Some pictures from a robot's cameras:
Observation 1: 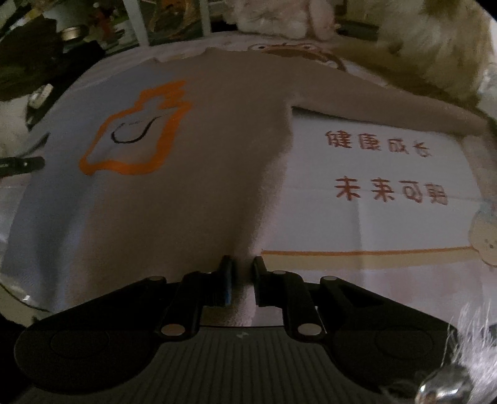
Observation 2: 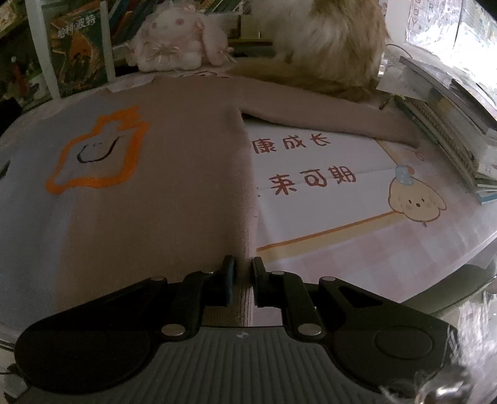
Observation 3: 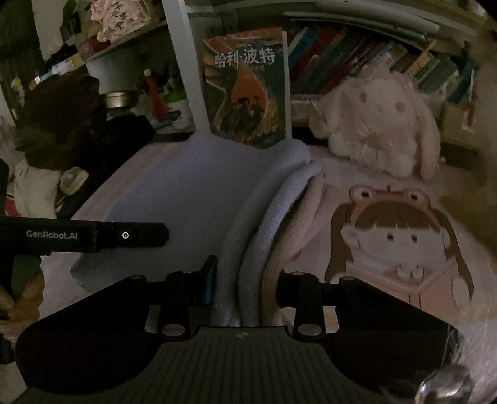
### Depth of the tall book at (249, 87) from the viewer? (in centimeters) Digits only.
37.0

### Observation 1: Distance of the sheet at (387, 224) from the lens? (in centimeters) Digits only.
16.9

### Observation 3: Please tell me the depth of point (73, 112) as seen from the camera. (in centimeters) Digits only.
43.2

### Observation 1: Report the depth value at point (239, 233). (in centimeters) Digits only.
16.1

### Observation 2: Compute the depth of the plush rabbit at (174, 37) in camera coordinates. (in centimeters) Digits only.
37.4

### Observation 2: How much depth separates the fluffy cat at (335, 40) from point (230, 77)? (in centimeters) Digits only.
8.9

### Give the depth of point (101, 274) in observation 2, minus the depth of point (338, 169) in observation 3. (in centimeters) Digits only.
-21.5

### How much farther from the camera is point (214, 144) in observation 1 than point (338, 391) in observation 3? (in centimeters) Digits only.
19.3

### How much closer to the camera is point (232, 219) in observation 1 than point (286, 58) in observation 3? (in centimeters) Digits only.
14.9

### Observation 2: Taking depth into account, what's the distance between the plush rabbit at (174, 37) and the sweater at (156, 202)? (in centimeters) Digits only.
40.5

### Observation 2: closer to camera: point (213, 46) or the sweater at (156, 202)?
sweater at (156, 202)

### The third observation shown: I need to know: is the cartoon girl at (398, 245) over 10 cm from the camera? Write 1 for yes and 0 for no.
1

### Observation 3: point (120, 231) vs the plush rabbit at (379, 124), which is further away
plush rabbit at (379, 124)

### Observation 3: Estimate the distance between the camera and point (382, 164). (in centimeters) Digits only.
31.4

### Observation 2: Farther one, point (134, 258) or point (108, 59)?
point (108, 59)

